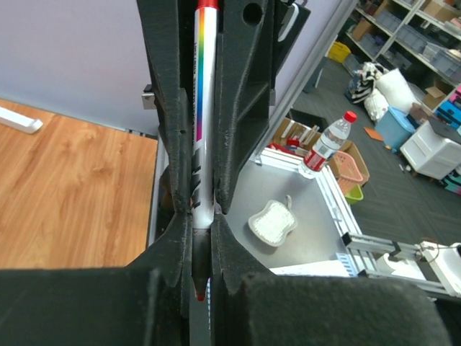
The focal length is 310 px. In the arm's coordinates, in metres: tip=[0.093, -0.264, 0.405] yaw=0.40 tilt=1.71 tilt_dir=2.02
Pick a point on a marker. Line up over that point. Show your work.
Marker: at (205, 17)
Where the gripper would land: (202, 214)
Offset right in the picture ~ -0.023 m
Offset up in the picture ~ 0.040 m
Picture right, in the arm's axes = (cos(yaw), sin(yaw)) = (cos(0.40), sin(0.40)) = (0.921, 0.389)
Picture up, in the arm's axes = (-sin(yaw), cos(yaw)) = (-0.389, 0.921)
Move = offset right * picture right + offset up * picture up = -0.023 * (0.921, 0.389) + 0.040 * (-0.389, 0.921) = (-0.037, 0.028) m
Goal = tip + move = (0.093, -0.264) + (-0.037, 0.028) = (0.056, -0.236) m
Distance to move = sqrt((-0.037)**2 + 0.028**2) = 0.046 m
Already lined up (within 0.02 m)? 0.046 >= 0.02, so no
